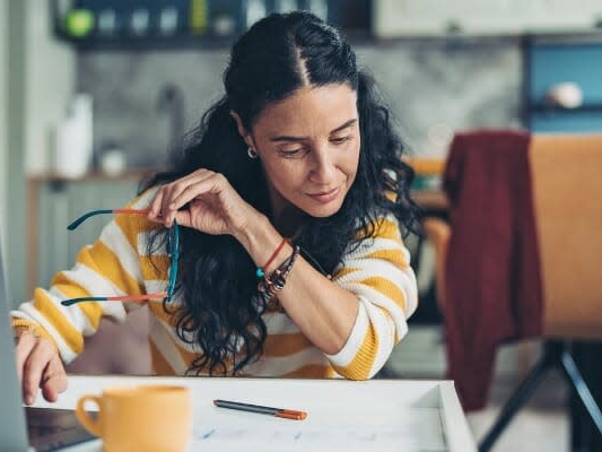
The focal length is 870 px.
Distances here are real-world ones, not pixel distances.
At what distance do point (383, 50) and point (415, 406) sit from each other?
365 cm

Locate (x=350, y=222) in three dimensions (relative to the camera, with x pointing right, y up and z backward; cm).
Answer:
(7, 1, -124)

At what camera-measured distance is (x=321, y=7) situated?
4399 mm

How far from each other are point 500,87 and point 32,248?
2.42 metres

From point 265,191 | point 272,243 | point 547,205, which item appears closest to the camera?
point 272,243

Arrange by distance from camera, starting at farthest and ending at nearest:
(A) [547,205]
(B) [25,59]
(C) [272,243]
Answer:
(B) [25,59]
(A) [547,205]
(C) [272,243]

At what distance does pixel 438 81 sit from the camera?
4386mm

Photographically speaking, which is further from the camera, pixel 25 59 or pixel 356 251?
pixel 25 59

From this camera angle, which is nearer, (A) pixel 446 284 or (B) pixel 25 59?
(A) pixel 446 284

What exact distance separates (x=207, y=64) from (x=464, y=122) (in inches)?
53.8

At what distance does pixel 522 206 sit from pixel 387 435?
156cm

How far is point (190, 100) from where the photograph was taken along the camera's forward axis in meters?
4.56

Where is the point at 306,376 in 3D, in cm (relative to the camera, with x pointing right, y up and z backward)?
(1, -22, -127)

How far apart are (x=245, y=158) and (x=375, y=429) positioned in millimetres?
618

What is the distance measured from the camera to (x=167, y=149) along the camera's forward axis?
4567 mm

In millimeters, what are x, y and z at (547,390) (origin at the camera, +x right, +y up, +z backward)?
(1039, -694, -3677)

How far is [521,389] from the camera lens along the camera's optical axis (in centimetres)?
246

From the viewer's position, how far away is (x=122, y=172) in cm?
418

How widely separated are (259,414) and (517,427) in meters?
2.34

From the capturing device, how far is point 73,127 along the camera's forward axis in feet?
13.9

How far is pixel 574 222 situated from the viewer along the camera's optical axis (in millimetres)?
2240

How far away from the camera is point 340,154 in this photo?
117cm

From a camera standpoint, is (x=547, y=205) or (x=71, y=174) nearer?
(x=547, y=205)
